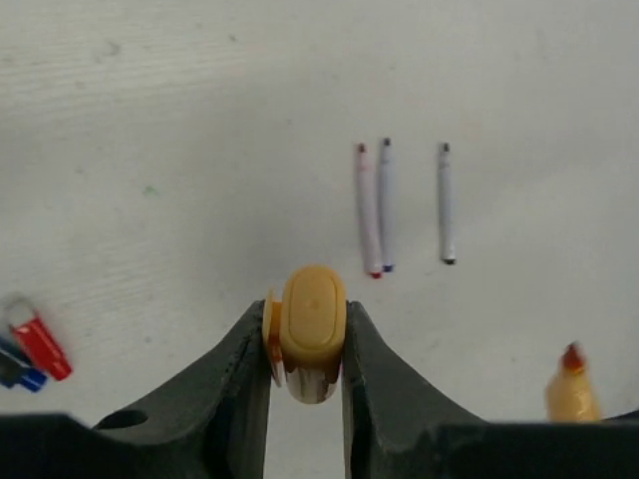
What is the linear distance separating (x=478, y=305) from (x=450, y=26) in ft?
0.702

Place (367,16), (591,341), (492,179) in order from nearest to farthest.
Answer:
(367,16) → (492,179) → (591,341)

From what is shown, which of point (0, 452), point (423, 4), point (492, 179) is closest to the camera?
point (0, 452)

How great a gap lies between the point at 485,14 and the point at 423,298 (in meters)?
0.209

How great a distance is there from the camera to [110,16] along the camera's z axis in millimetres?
237

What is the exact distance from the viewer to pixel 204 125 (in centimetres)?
27.0

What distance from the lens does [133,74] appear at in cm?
24.7

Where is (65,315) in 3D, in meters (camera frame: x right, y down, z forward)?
(-0.121, 0.036, 0.254)

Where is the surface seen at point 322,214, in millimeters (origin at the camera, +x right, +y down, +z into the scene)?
(2, -16, 320)

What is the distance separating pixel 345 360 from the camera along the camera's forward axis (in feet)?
0.381

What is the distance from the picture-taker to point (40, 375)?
246 millimetres

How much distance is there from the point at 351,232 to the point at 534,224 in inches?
7.64

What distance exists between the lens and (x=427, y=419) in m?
0.071

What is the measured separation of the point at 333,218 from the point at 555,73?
240 mm

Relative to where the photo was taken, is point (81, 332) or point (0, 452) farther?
point (81, 332)

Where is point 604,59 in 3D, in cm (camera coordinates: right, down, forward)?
(25.6, -16.2, 45.1)

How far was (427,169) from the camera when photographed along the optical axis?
360 millimetres

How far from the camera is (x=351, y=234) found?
33.5 centimetres

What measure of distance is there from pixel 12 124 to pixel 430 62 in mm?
246

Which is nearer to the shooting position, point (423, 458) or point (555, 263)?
point (423, 458)

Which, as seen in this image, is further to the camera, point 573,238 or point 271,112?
point 573,238

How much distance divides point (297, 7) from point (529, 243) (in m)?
0.279

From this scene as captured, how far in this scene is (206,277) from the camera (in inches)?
11.34
